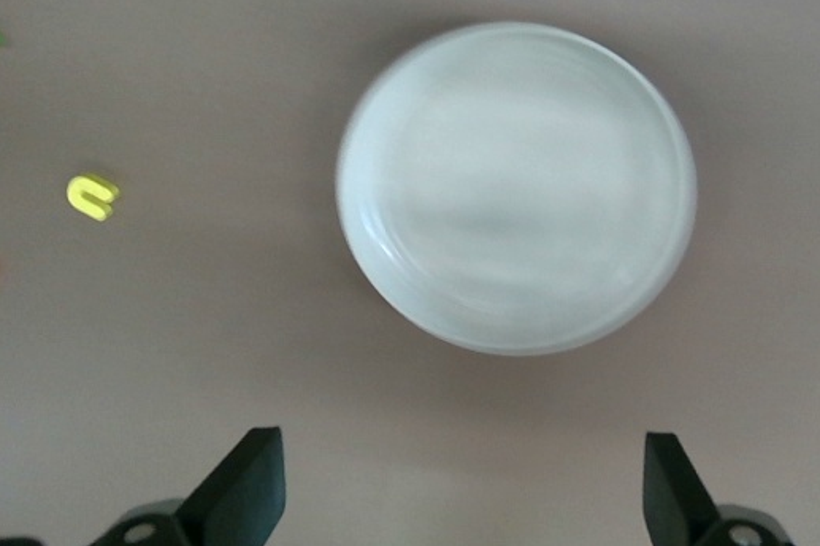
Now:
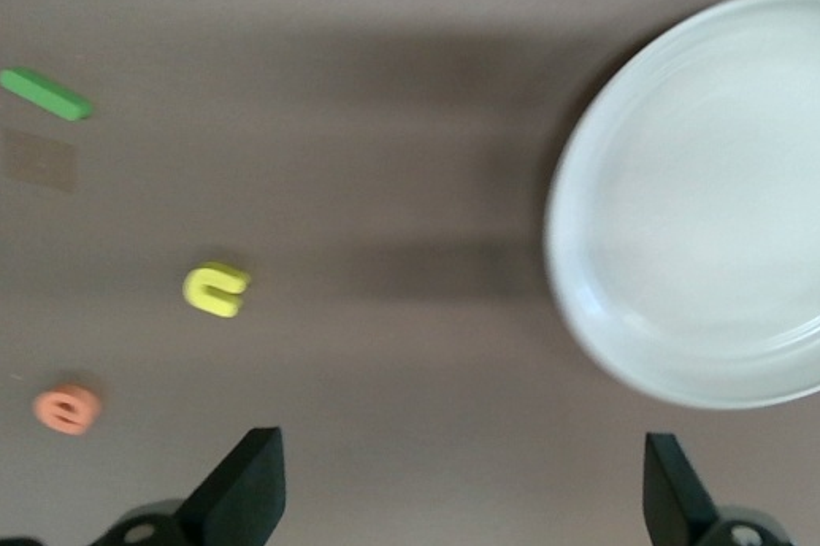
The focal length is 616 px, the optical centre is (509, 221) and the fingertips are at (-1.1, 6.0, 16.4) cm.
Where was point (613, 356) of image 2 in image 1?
[395, 294]
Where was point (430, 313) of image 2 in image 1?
[261, 239]
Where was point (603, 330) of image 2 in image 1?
[387, 271]
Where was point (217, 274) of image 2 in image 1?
[93, 184]
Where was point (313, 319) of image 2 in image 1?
[168, 231]
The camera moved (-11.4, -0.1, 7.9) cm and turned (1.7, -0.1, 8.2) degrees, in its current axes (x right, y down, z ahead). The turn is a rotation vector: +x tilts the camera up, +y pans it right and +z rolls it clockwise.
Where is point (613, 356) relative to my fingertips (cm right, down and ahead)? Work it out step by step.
Match in image 1: (395, 294)
Lens distortion: small
With the camera's turn undone = (395, 294) rotated by (-1.7, 0.1, -8.2) degrees = (409, 328)
Parallax in x = 409 − 613 = -204 px
Pixels from centre = 409 − 509 = -100 px
Depth = (focal length × move right − pixels from centre × move ahead) ÷ parallax = (616 × (-11.4) − (-100) × 7.9) ÷ (-204) = (-7022.4 − (-790)) ÷ (-204) = -6232.4 ÷ (-204) = 30.6 cm
Right of the camera = (x − centre x) × depth ÷ focal length = (613 − 509) × 30.6 ÷ 616 = 5.2 cm
Down from the camera = (y − centre y) × depth ÷ focal length = (356 − 221) × 30.6 ÷ 616 = 6.7 cm
Offset = (right, down, depth) − fingertips = (5.2, 6.7, 30.6) − (-1.1, 6.0, 16.4) = (6.3, 0.7, 14.2) cm
Would the fingertips close on that exact spot? no
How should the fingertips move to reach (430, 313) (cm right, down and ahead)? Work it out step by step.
Match in image 1: (261, 239)
Lens distortion: small
With the camera's turn undone = (261, 239) rotated by (-1.7, 0.1, -8.2) degrees = (268, 292)
Parallax in x = 268 − 430 = -162 px
Pixels from centre = 268 − 509 = -241 px
Depth = (focal length × move right − pixels from centre × move ahead) ÷ parallax = (616 × (-11.4) − (-241) × 7.9) ÷ (-162) = (-7022.4 − (-1903.9)) ÷ (-162) = -5118.5 ÷ (-162) = 31.6 cm
Right of the camera = (x − centre x) × depth ÷ focal length = (430 − 509) × 31.6 ÷ 616 = -4.1 cm
Down from the camera = (y − centre y) × depth ÷ focal length = (313 − 221) × 31.6 ÷ 616 = 4.7 cm
Offset = (right, down, depth) − fingertips = (-4.1, 4.7, 31.6) − (-1.1, 6.0, 16.4) = (-3.0, -1.3, 15.2) cm
Would the fingertips close on that exact spot? no
